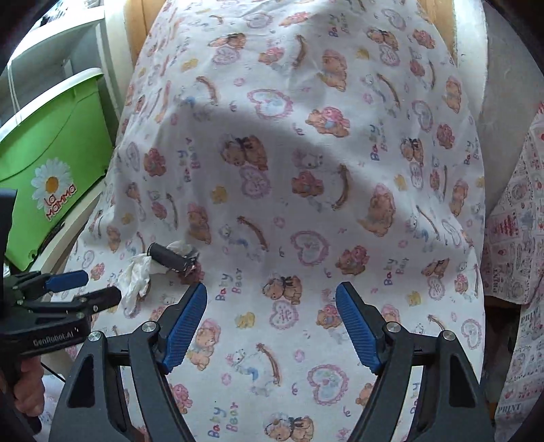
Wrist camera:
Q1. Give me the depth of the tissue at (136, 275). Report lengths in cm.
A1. 18.6 cm

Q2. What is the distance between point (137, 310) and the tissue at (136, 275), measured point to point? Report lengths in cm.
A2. 3.9 cm

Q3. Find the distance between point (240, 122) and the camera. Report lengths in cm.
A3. 12.9 cm

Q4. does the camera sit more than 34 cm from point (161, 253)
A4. no

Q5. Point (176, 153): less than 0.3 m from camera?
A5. yes

